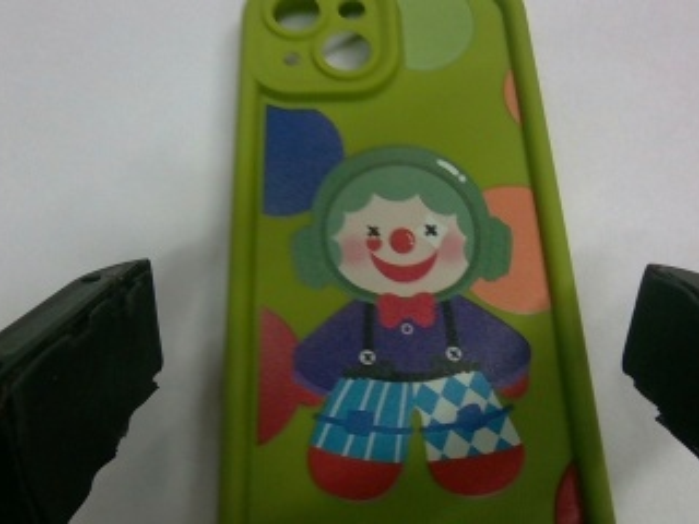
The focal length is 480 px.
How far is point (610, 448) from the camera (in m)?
0.10
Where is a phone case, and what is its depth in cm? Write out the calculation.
Position in the image: (409, 402)
Opposite edges: (232, 262), (569, 262)
Size in pixels = 569 - 232 = 337 px
Physical size: about 7.5 cm
Depth = focal length * physical size / size in pixels = 480 * 7.5 / 337 = 10.7 cm
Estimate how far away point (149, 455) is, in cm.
10.4
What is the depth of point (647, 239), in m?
0.12
